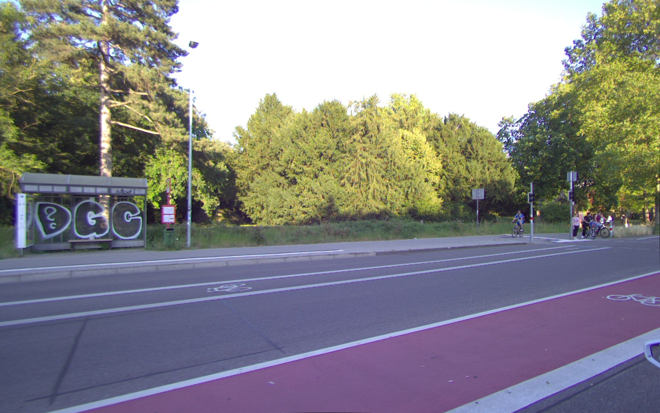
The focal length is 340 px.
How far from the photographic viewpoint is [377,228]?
20.7 meters

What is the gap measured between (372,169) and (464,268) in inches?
1269

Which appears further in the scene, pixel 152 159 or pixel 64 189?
pixel 152 159

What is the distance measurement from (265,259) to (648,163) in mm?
36060

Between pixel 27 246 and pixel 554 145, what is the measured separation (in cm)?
6120

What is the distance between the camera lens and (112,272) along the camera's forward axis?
915 cm

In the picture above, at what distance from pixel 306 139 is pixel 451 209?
20.9 meters

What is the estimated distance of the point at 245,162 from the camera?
48356mm

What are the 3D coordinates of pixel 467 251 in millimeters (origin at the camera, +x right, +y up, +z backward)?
(5727, -1720, -14399)

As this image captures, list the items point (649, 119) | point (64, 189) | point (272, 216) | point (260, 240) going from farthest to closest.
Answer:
point (272, 216) > point (649, 119) > point (260, 240) > point (64, 189)

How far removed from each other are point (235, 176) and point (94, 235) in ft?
112

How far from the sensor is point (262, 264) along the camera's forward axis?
35.1 feet

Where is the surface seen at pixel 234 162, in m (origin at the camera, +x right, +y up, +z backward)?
(-14.51, 6.54, -49.94)

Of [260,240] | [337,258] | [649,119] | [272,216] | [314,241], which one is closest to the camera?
[337,258]

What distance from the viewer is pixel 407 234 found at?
2139 centimetres

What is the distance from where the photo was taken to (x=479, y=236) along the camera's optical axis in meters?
21.3

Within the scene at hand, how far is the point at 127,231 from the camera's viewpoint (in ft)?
49.4

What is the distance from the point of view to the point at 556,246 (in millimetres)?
15906

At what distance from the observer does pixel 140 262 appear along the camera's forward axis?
393 inches

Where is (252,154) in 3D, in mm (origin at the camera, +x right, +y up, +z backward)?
(-10958, 7217, -46152)

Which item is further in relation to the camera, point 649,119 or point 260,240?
point 649,119

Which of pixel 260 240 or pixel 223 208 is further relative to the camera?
pixel 223 208

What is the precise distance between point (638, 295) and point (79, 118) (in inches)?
1685
